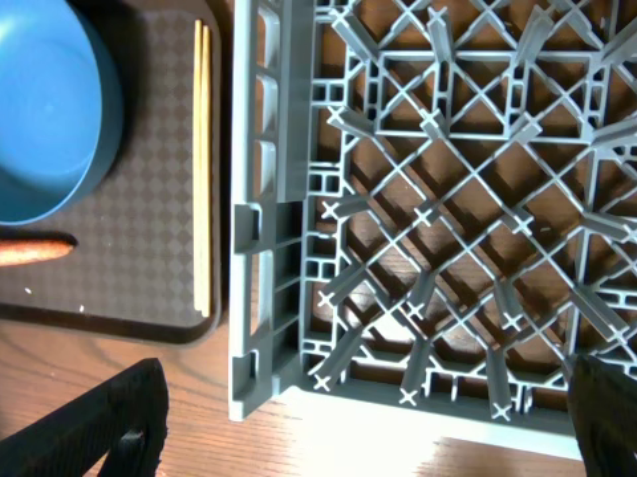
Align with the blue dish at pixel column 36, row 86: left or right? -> Left
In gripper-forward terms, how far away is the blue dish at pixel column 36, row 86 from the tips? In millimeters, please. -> Approximately 330 mm
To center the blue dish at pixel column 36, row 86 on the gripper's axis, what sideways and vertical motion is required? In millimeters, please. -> Left: 304 mm, up: 35 mm
